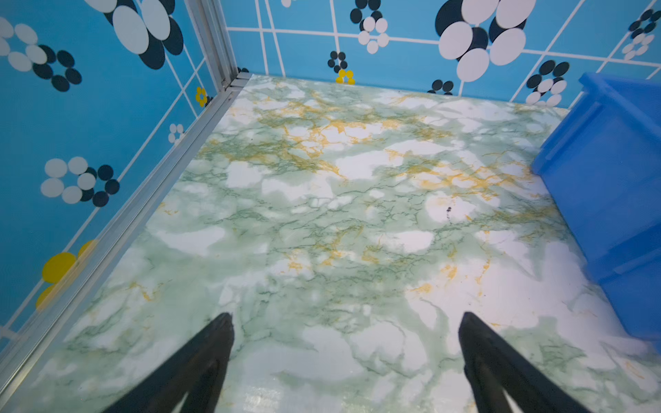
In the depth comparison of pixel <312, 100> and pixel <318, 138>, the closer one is pixel <318, 138>.
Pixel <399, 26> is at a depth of 40 cm.
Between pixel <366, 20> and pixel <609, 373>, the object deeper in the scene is pixel <366, 20>.
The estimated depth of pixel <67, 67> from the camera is 23 cm.
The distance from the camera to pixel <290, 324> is 19 cm.
